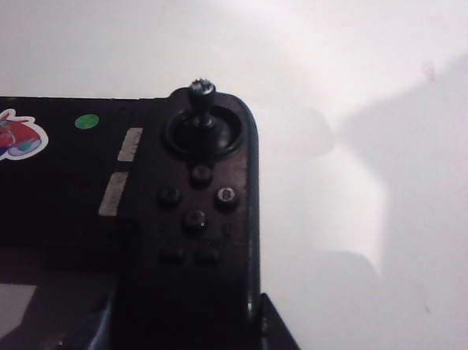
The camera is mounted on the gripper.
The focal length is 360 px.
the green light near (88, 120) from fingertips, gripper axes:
Left by 49 millimetres, up by 15 millimetres and forward by 78 millimetres.
